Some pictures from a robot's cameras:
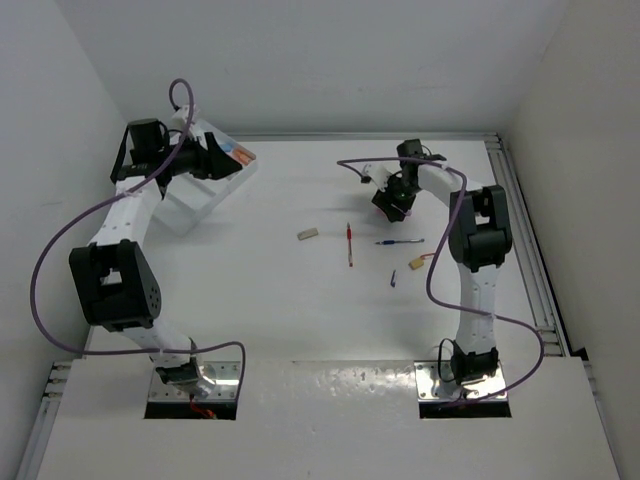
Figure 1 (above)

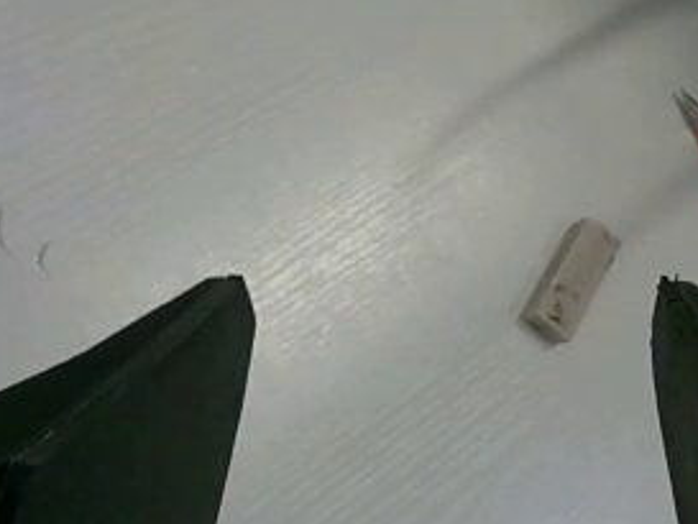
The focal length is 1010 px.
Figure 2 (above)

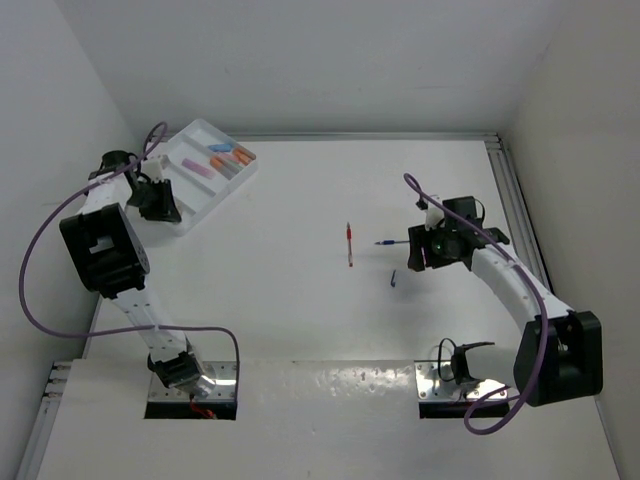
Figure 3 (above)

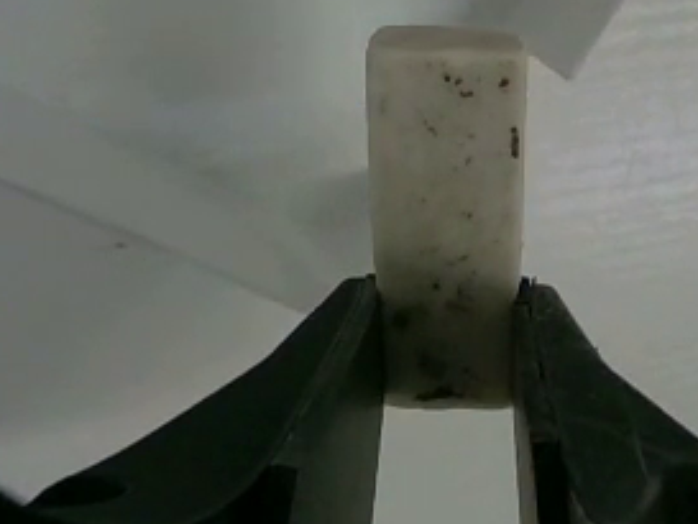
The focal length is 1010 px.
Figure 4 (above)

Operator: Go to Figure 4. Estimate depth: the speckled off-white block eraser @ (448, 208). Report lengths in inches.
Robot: Roughly 5.2in
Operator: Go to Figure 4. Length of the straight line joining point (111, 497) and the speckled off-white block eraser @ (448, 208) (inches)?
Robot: Roughly 2.7in
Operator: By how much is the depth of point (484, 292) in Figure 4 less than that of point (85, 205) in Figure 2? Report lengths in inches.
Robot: 9.1in
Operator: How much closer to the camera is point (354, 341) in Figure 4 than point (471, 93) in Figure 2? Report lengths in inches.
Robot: 12.2in
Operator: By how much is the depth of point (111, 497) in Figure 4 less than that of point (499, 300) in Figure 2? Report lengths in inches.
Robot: 13.4in
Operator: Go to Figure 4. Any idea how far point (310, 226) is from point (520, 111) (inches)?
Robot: Roughly 3.4in
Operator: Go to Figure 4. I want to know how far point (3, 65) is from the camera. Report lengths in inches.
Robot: Roughly 7.2in
